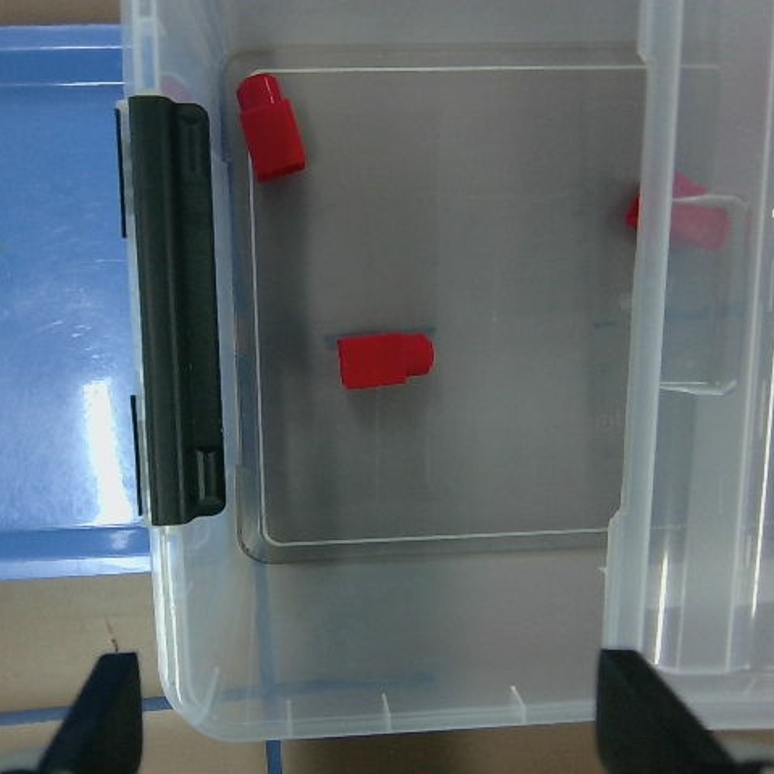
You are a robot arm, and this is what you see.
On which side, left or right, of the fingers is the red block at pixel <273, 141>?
left
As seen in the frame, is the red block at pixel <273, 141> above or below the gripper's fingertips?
above
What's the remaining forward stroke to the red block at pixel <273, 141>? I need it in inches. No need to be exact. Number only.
12
